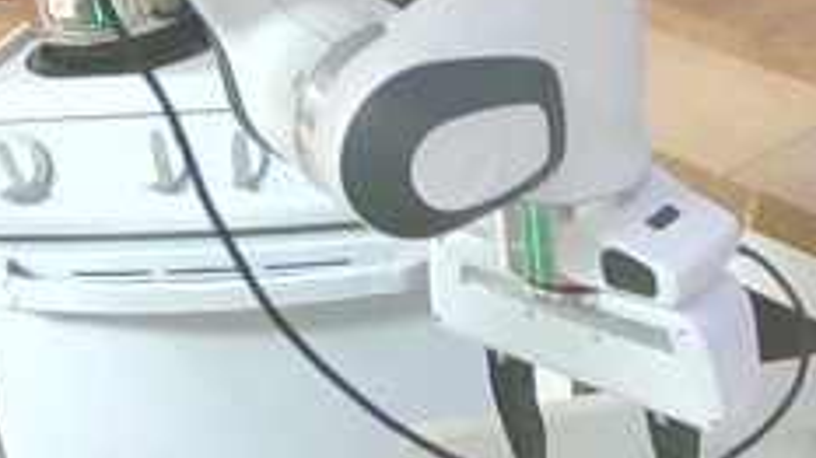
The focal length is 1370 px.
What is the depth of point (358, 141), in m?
0.593
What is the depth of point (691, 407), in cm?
69.4
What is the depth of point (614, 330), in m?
0.709
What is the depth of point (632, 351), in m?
0.706
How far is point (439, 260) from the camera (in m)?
0.778
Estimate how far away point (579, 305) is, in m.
0.723
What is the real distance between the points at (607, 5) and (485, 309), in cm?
21.8
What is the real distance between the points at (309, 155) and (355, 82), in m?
0.050
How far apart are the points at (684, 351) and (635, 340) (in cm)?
3.0
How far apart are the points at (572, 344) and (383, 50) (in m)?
0.216
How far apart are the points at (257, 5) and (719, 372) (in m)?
0.288
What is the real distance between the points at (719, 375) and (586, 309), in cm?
8.4
